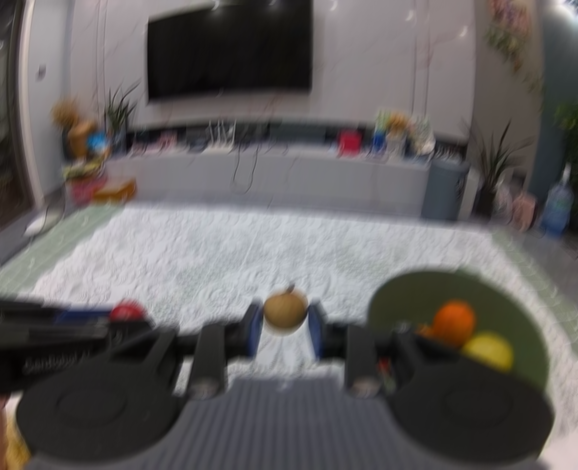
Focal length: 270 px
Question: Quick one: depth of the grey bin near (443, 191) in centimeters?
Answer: 142.4 cm

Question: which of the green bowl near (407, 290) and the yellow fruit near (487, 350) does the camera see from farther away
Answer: The green bowl

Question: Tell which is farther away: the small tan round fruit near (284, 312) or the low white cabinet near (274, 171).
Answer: The low white cabinet

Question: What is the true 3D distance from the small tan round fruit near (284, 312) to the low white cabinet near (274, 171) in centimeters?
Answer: 166.9 cm

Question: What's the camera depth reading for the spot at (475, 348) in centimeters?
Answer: 20.5 cm

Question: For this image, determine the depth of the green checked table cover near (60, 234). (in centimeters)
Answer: 50.7 cm

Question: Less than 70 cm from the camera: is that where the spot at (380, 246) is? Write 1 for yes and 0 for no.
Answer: 1

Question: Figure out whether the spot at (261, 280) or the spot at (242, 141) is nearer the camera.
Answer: The spot at (261, 280)

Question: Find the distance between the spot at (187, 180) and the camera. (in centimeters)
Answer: 183.2 cm

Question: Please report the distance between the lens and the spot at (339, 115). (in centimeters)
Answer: 176.8 cm

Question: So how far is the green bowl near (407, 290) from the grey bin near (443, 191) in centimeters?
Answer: 141.9 cm

